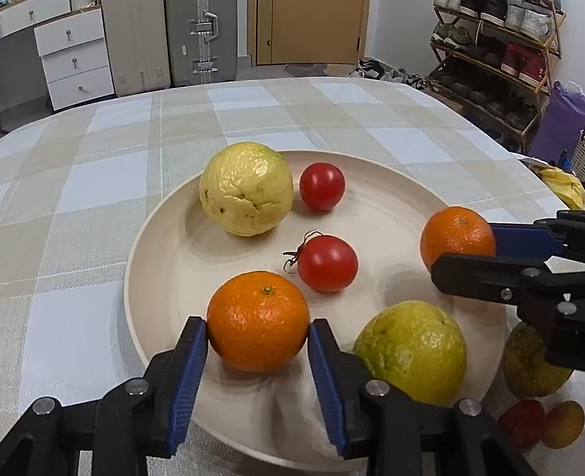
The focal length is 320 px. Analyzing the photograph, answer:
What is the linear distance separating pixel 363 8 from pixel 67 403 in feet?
9.570

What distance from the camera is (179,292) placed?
17.5 centimetres

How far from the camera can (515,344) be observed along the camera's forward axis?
145mm

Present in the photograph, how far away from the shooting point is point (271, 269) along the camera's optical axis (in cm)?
19.8

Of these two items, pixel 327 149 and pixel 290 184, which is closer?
pixel 290 184

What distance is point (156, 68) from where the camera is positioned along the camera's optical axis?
153.2 cm

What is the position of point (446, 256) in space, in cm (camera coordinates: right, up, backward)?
(7.8, -0.9, -14.8)

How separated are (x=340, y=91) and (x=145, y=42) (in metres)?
1.528

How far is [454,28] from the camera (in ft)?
4.544

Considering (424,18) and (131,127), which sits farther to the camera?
(424,18)

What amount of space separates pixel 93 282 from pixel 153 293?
0.187 feet

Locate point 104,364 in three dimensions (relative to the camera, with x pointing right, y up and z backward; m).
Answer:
(-0.101, -0.069, -0.141)

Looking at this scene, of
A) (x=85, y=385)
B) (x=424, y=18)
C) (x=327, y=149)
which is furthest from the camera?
(x=424, y=18)

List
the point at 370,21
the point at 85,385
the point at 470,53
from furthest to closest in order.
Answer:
the point at 370,21 → the point at 470,53 → the point at 85,385

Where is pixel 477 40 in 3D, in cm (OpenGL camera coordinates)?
(107.1, 109.0, -130.2)

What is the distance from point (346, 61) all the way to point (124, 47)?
1.849m

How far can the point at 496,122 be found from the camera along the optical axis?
1418 mm

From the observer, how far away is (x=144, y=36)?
1.362 meters

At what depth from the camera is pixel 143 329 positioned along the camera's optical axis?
0.134m

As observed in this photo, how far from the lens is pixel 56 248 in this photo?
0.632ft

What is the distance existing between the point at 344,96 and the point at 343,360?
44.6 cm

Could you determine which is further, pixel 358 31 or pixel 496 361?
pixel 358 31

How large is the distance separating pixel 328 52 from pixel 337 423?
2.791 meters
